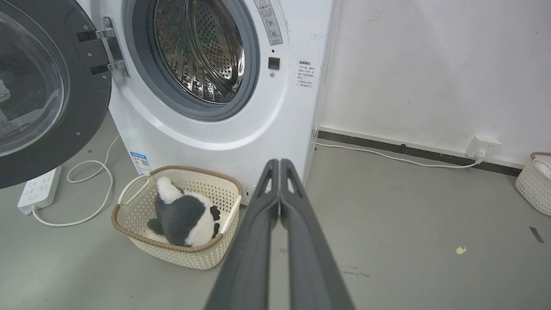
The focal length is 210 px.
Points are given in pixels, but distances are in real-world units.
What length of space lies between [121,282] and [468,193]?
1202 millimetres

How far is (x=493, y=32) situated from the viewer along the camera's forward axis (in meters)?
0.651

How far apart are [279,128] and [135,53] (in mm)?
395

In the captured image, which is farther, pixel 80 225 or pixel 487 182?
pixel 487 182

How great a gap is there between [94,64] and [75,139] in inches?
7.40

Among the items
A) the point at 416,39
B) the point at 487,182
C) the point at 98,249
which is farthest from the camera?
the point at 487,182

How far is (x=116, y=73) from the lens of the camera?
542mm

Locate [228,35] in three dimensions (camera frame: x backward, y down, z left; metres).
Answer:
(-0.721, -0.405, 0.154)

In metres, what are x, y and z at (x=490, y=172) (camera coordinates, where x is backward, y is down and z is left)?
(-0.898, 0.088, -0.970)

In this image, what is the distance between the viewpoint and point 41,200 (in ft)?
2.220

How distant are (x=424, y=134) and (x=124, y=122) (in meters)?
1.148

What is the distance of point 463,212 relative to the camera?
0.725m

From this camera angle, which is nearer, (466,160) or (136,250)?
(136,250)

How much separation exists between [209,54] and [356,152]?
0.756 metres

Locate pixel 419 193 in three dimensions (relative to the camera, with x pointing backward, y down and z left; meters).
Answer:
(-0.796, 0.160, -0.563)

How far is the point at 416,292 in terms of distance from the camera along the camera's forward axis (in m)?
0.525

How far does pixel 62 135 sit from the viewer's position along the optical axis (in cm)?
47.7

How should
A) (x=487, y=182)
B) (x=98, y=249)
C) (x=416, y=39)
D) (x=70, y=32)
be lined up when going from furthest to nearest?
(x=487, y=182) > (x=416, y=39) > (x=98, y=249) > (x=70, y=32)

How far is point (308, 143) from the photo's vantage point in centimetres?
47.6

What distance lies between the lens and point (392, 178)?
2.844 feet

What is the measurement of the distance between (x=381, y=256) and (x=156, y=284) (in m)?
0.614

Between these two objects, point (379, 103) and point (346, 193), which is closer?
point (346, 193)

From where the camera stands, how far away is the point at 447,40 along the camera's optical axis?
0.704 m
